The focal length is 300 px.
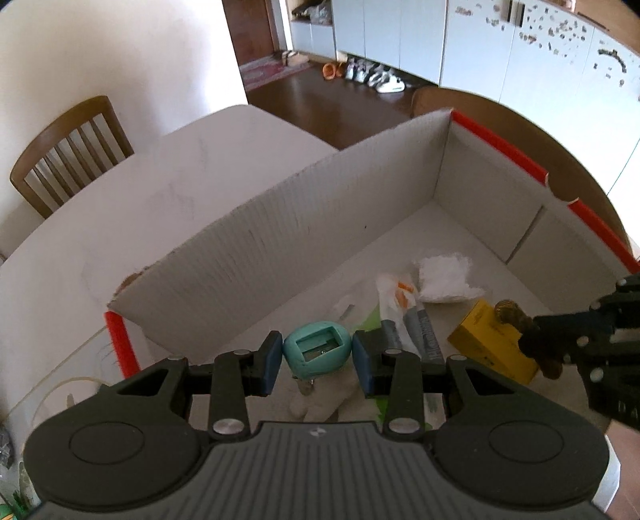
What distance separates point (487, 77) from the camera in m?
1.24

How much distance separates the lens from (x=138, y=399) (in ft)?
0.21

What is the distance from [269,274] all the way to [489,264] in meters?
0.19

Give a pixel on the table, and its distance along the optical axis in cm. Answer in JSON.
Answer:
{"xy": [160, 187], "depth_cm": 34.9}

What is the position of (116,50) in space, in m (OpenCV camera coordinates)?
(-0.689, -0.739, 0.640)

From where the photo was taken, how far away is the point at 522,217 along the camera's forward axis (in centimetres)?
19.7

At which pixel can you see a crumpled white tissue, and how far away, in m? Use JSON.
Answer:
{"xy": [444, 275], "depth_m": 0.217}

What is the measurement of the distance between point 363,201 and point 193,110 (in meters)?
1.13

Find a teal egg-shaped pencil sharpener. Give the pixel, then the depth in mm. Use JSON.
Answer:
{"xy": [318, 351], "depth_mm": 152}

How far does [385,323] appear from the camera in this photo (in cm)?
17.1

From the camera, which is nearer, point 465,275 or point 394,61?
point 465,275

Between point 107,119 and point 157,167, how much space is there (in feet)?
2.22

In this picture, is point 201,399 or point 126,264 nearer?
point 201,399

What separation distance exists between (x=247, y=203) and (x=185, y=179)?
24.7 centimetres

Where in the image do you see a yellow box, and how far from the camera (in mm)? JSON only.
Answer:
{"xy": [492, 348], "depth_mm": 174}

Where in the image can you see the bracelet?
[520,320]

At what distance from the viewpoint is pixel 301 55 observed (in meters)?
2.24

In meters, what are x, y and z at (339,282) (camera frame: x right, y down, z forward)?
(0.018, 0.013, 0.249)

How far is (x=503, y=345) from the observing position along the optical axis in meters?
0.17

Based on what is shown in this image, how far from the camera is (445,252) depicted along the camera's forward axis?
10.06 inches

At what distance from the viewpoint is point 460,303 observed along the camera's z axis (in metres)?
0.23

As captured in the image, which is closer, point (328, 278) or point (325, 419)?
point (325, 419)
